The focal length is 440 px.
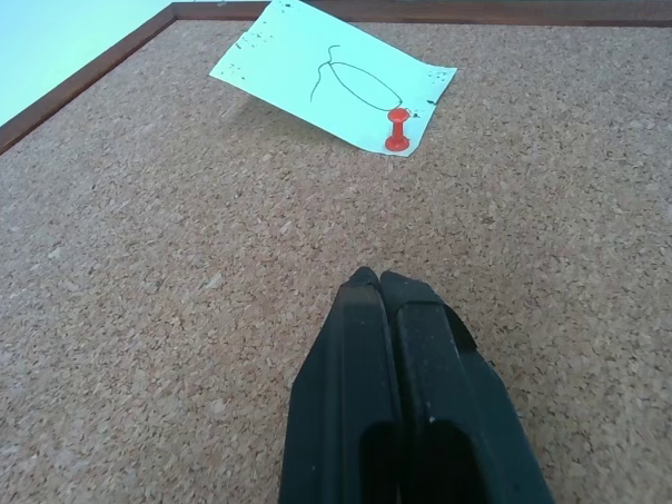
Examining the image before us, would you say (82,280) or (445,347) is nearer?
(445,347)

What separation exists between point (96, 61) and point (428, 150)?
195 millimetres

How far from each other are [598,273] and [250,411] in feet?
0.28

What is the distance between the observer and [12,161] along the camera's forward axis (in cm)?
18.4

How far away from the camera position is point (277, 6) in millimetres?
166

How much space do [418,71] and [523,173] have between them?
0.07 metres

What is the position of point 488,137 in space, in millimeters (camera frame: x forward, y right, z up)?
(137, 48, 36)

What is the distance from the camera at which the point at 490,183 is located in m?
0.12

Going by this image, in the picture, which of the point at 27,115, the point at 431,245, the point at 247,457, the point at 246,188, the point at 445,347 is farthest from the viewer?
the point at 27,115

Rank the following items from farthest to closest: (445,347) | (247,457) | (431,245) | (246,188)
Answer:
(246,188)
(431,245)
(247,457)
(445,347)

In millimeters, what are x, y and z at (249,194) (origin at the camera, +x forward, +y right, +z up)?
(141, -28, 19)

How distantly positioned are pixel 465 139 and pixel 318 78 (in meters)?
0.06

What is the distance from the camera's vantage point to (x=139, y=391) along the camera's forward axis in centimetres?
10.4

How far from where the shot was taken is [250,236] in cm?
12.9

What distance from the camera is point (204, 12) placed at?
0.815 ft

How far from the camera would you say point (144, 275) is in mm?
127

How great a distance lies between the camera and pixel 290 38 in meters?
0.16

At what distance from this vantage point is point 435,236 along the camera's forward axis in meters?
0.12

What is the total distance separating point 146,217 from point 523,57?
14.8 cm

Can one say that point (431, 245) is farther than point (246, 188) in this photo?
No

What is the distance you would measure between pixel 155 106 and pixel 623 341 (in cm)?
19.1

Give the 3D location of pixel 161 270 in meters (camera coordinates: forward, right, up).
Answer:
(0.127, -0.050, -0.006)

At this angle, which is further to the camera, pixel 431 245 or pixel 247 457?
pixel 431 245
